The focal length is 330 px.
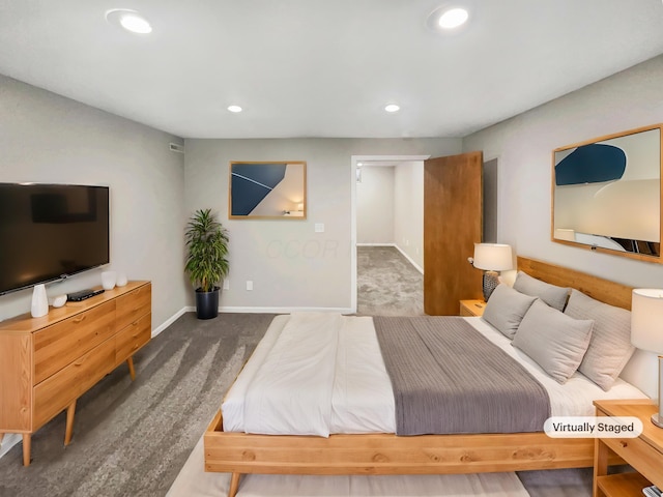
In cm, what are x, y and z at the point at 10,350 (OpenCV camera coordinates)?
(-174, 56, 181)

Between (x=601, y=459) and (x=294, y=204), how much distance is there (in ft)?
12.6

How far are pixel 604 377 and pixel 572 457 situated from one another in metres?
0.46

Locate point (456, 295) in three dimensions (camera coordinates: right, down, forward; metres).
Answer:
(1.54, 0.58, 4.12)

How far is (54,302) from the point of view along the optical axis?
2.24 metres

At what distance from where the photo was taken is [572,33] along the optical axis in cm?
173

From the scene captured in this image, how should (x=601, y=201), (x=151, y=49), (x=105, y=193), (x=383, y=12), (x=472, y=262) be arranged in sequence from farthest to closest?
(x=472, y=262) > (x=105, y=193) > (x=601, y=201) > (x=151, y=49) > (x=383, y=12)

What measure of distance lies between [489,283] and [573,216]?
0.97 m

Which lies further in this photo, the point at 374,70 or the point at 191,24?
the point at 374,70

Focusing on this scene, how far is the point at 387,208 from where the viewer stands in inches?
431

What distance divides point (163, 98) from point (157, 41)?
1.07 metres

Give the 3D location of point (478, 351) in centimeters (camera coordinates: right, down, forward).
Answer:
(97, 68, 221)

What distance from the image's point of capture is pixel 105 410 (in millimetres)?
2447

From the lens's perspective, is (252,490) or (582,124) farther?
(582,124)

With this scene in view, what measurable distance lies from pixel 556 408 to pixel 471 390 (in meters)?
0.44

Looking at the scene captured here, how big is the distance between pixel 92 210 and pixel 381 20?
259 centimetres

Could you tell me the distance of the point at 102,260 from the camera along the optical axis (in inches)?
113

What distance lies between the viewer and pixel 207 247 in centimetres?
436

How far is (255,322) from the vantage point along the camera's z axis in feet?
14.2

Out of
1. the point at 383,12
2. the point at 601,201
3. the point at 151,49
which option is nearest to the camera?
the point at 383,12

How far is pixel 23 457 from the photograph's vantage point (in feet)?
6.51

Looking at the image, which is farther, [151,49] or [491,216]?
[491,216]

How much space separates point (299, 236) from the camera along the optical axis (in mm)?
4656
